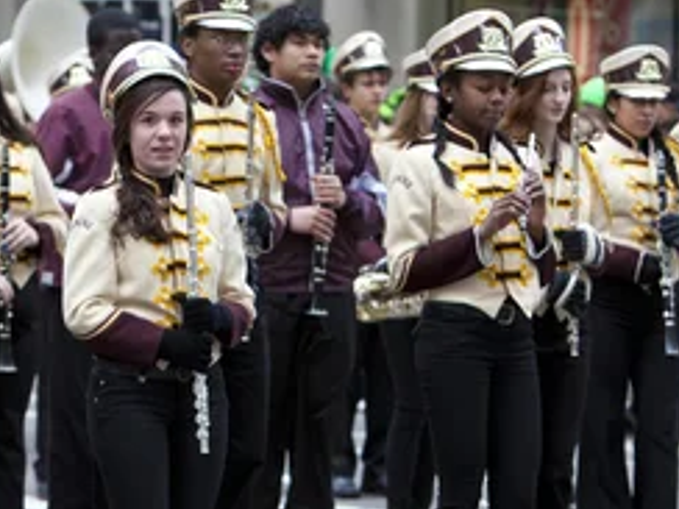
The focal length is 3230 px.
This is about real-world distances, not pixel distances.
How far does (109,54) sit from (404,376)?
6.32ft

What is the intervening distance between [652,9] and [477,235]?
52.4 feet

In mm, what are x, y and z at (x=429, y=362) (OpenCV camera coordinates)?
(288, 345, 10304)

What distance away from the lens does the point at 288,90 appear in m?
12.6

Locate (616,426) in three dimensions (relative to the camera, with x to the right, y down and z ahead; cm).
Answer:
(115, 72, 1345)

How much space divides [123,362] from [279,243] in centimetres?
320

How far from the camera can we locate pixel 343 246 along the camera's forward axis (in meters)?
13.1

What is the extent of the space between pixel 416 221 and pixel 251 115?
1.98 metres

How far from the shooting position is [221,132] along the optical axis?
1211cm

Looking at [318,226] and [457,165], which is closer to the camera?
[457,165]

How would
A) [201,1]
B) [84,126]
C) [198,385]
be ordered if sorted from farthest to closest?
[84,126] → [201,1] → [198,385]

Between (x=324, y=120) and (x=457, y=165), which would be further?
(x=324, y=120)

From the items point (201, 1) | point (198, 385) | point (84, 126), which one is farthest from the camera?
point (84, 126)

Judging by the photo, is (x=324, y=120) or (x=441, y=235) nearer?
(x=441, y=235)

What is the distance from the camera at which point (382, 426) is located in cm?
1655

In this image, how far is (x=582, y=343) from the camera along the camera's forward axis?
11578 mm

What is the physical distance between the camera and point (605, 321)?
1350cm

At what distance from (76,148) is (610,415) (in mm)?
2568

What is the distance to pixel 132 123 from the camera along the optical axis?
9.67 metres

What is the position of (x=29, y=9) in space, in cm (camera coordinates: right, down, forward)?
(-205, -162, 2136)

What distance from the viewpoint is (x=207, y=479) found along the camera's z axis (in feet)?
31.8

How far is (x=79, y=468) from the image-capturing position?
45.2 ft

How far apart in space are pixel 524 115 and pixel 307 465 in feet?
7.66
